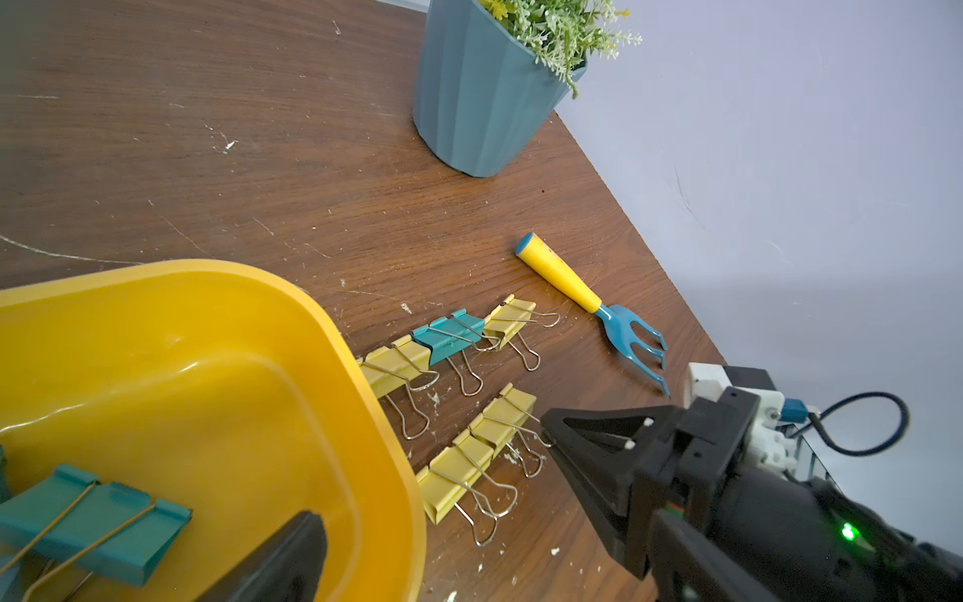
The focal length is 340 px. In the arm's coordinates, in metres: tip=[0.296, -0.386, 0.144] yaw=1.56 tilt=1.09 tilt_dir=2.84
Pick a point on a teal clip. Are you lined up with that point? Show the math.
Teal clip: pixel (125, 559)
Going straight down, the gripper lands at: (417, 528)
Offset right in the picture ≈ -0.098 m
Offset up in the picture ≈ -0.009 m
Picture right, in the arm's axes = (cos(yaw), sin(yaw)) = (cos(1.56), sin(1.56)) = (0.011, 1.000)
Picture up, in the arm's axes = (-sin(yaw), cos(yaw)) = (-1.000, 0.011)
Move = offset right · picture right + offset up · picture up = -0.098 · (0.011, 1.000) + (-0.009) · (-1.000, 0.011) = (0.008, -0.098) m
Goal = tip + move = (0.296, -0.386) + (0.008, -0.098) = (0.304, -0.484) m
Length of the move = √(0.008² + (-0.098)²) = 0.098 m
Lined up (within 0.02 m)? 0.098 ≥ 0.02, so no
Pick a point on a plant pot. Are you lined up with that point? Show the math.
Plant pot: pixel (486, 97)
Going straight down, the gripper lands at: (417, 528)
Offset right in the picture ≈ 0.018 m
Offset up in the picture ≈ 0.276 m
Picture right, in the arm's axes = (cos(yaw), sin(yaw)) = (cos(1.56), sin(1.56)) = (0.011, 1.000)
Picture up, in the arm's axes = (-sin(yaw), cos(yaw)) = (-1.000, 0.011)
Move = offset right · picture right + offset up · picture up = 0.018 · (0.011, 1.000) + 0.276 · (-1.000, 0.011) = (-0.276, 0.021) m
Goal = tip + move = (0.296, -0.386) + (-0.276, 0.021) = (0.020, -0.365) m
Length of the move = √((-0.276)² + 0.021²) = 0.277 m
Lined up (within 0.02 m)? 0.277 ≥ 0.02, so no
